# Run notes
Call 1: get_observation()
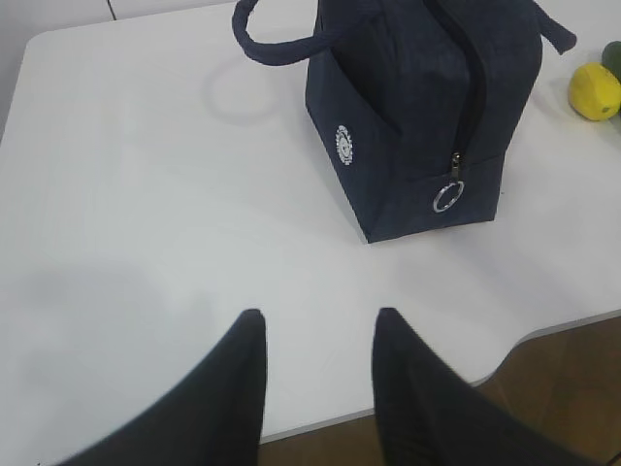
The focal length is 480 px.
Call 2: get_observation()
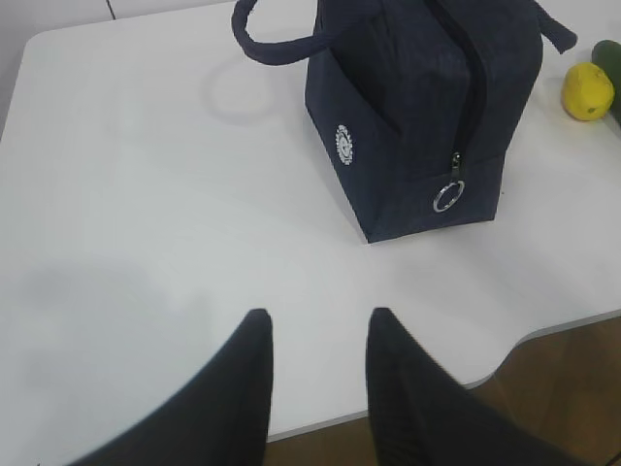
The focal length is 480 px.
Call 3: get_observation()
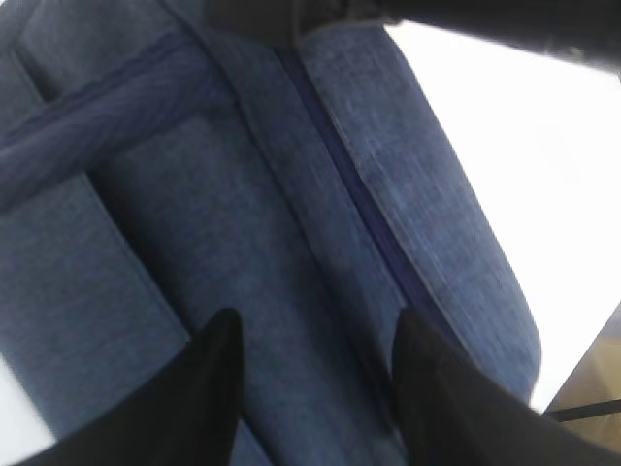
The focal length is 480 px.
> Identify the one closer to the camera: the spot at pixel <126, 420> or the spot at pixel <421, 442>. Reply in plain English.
The spot at pixel <126, 420> is closer to the camera.
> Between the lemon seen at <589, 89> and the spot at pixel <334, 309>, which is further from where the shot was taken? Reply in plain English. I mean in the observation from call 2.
My answer is the lemon seen at <589, 89>.
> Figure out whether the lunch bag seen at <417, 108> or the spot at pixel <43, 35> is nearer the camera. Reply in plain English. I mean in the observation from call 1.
I'd say the lunch bag seen at <417, 108>.
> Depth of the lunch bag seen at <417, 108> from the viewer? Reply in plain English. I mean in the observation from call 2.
Around 30.8cm.
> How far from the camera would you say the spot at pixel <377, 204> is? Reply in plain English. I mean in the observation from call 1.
Close to 38.2cm.
